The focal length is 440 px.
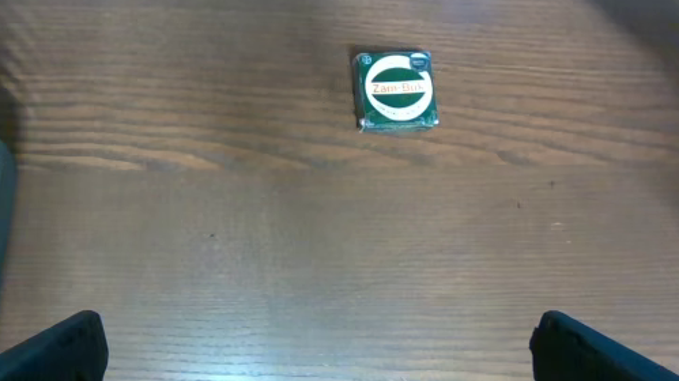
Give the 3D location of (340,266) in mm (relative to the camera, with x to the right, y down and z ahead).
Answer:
(0, 61, 362)

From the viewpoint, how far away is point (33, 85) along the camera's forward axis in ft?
1.129

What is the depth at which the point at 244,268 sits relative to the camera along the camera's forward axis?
350mm

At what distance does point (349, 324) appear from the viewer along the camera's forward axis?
14.04 inches

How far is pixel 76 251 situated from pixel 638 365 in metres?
0.363

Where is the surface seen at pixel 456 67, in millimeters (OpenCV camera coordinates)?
(105, -111, 401)

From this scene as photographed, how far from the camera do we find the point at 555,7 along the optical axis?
16.80 inches

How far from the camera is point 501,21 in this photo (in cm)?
41.6

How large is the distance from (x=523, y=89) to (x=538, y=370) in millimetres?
360

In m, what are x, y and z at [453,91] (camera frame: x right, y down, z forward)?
(0.101, -0.088, 0.398)

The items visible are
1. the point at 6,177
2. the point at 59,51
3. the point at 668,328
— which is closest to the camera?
the point at 6,177

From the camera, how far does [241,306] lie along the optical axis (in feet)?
1.134

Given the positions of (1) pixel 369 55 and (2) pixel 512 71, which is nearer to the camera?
(1) pixel 369 55

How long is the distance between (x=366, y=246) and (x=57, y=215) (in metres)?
0.247

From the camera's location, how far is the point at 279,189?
363 mm

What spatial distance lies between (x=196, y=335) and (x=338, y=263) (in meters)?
0.124

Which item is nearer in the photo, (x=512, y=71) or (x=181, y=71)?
(x=181, y=71)

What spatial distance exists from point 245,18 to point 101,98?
139mm

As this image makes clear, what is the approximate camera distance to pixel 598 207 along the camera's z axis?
40.3 cm

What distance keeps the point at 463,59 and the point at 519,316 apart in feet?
0.751

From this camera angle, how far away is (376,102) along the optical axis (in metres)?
0.360

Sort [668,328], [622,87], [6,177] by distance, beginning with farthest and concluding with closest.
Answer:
[622,87]
[668,328]
[6,177]

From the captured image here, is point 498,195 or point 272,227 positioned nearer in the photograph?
point 272,227
